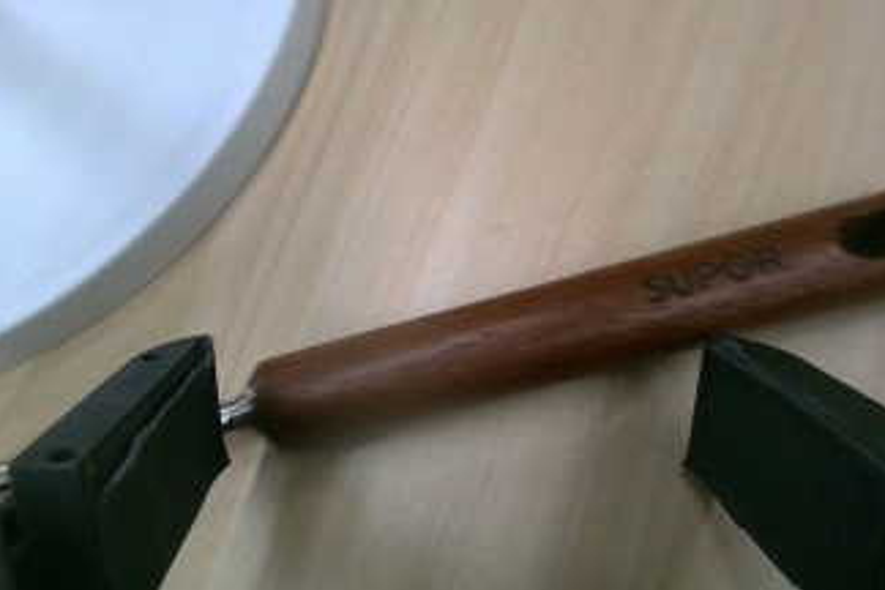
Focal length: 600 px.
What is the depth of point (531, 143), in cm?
12.7
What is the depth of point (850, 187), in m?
0.114
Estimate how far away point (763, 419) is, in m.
0.075
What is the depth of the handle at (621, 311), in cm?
10.7
